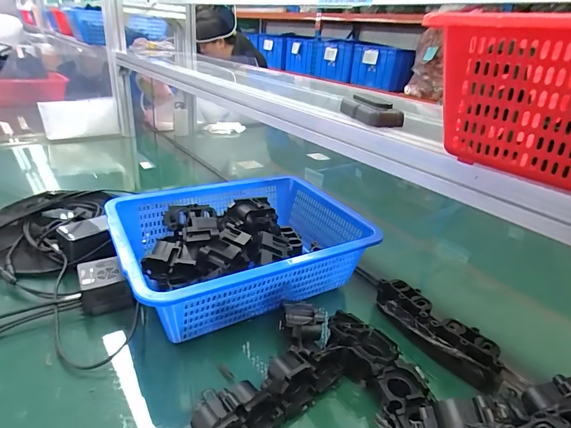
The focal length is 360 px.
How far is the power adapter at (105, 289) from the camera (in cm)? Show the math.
Edge pixels: (99, 259), (110, 312)
Real size ≈ 8.5 cm
Size in the image = sqrt((110 - 99)^2 + (312 - 259)^2) = 54 px
Depth = focal length * real size / size in the image = 360 * 8.5 / 54 = 56.7 cm
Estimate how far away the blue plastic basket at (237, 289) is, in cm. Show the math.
Edge pixels: (133, 296), (361, 216)
Real size ≈ 42.4 cm
Size in the image = sqrt((361 - 133)^2 + (296 - 216)^2) = 242 px
Depth = focal length * real size / size in the image = 360 * 42.4 / 242 = 63.1 cm
